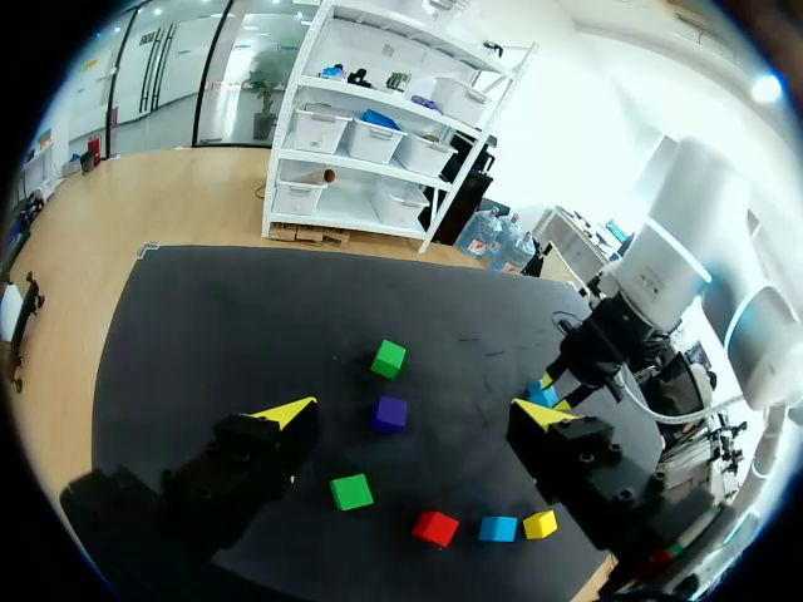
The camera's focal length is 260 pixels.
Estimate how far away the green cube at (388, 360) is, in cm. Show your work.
Real span ≈ 4.1 cm
Edges: (382, 375), (395, 344)
Span in pixels = √((395 − 382)² + (375 − 344)²) = 34 px
Distance from the camera = focal length × real span ÷ span in pixels = 260 × 4.1 ÷ 34 = 31.4 cm
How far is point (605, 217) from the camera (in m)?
2.614
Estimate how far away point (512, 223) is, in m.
2.200
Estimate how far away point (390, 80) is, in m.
1.099
